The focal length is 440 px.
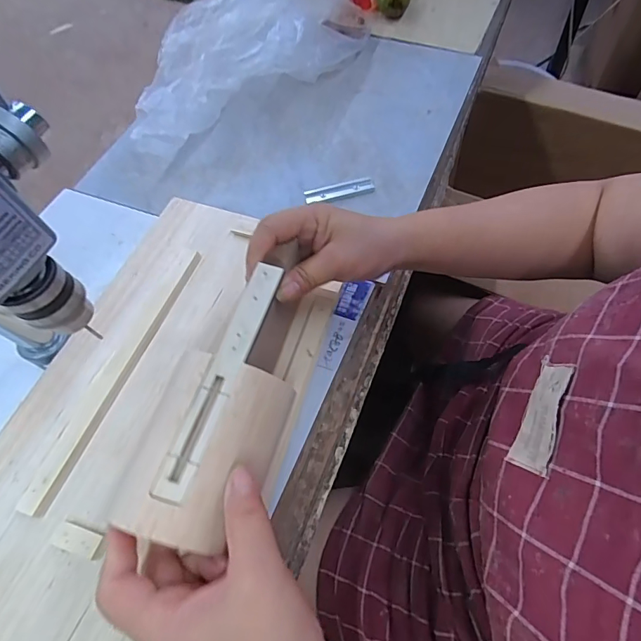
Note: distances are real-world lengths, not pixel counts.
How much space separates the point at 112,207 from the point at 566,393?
1.683 ft

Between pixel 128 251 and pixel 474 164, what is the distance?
0.661 metres

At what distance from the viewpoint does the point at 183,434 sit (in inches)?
10.10

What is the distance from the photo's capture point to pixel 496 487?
0.842 feet

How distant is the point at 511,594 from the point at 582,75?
1548mm

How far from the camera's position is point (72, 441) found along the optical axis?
372 millimetres

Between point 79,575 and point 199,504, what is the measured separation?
6.15 inches

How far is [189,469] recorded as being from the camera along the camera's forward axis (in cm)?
24.7

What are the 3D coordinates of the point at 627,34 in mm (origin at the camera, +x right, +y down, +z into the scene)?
(845, -787, 1093)

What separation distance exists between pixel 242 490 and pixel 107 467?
0.174m

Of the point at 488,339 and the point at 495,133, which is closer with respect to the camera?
the point at 488,339

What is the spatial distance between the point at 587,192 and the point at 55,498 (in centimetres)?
47.6

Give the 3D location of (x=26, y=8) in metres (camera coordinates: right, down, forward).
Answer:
(-0.461, -0.497, 0.747)

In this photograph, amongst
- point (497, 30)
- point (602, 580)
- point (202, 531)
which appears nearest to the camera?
point (602, 580)

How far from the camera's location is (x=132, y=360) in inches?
15.77

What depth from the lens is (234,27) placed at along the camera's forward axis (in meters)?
0.513

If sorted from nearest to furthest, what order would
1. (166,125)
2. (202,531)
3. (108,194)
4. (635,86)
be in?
(202,531) → (166,125) → (108,194) → (635,86)

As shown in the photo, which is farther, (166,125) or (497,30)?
(497,30)

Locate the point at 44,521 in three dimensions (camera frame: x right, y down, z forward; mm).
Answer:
(-197, 146, 345)

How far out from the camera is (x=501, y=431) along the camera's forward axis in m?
0.273

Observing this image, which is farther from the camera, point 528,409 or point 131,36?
point 131,36

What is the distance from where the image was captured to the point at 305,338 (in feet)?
1.148

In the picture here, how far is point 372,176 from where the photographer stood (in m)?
0.502
